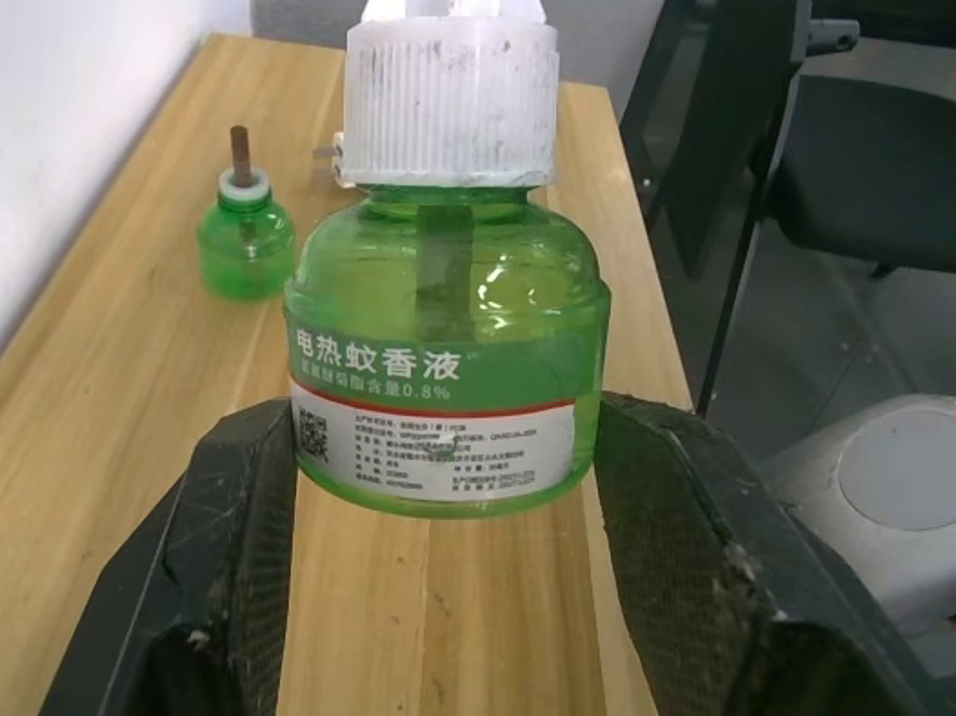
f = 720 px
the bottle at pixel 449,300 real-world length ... 5.6 centimeters
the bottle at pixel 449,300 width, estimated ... 3.7 centimeters
